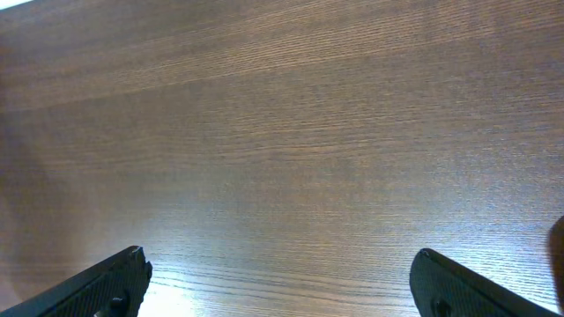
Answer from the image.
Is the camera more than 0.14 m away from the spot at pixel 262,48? yes
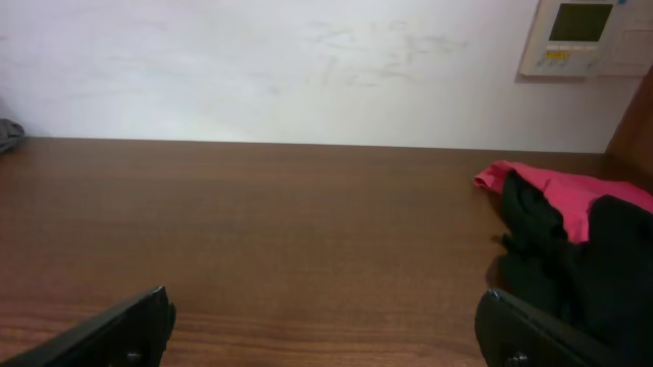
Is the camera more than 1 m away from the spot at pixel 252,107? no
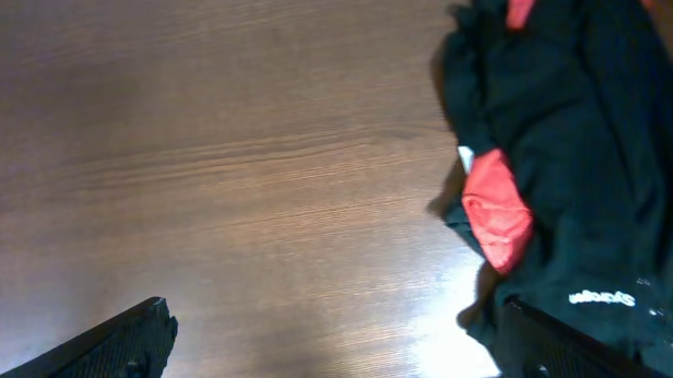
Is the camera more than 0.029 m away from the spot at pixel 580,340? yes
